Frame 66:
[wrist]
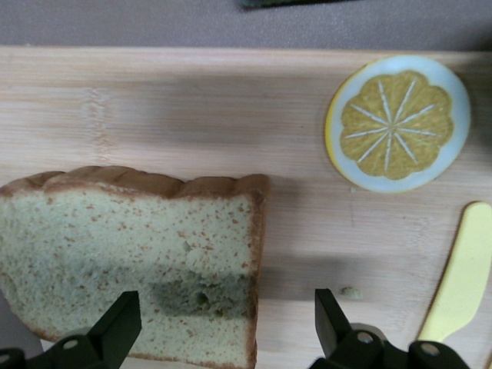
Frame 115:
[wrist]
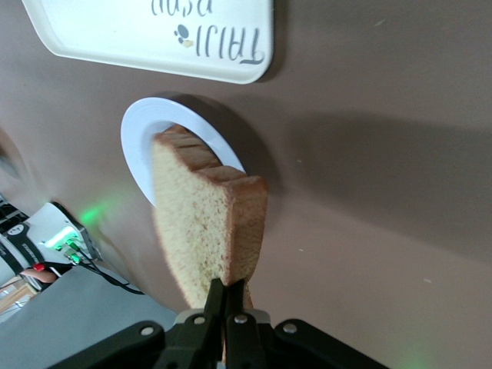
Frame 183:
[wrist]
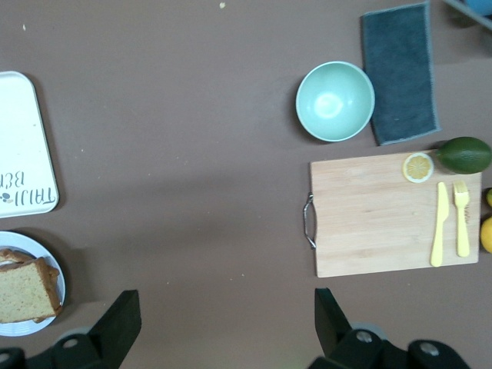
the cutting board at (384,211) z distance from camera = 58.1 cm
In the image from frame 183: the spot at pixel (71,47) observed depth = 53.9 cm
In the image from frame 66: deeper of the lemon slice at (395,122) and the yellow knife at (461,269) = The yellow knife
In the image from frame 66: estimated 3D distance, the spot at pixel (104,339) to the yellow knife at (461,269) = 16.9 cm
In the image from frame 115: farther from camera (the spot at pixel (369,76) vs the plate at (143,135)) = The plate at (143,135)
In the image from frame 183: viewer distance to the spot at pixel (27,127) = 56.0 cm
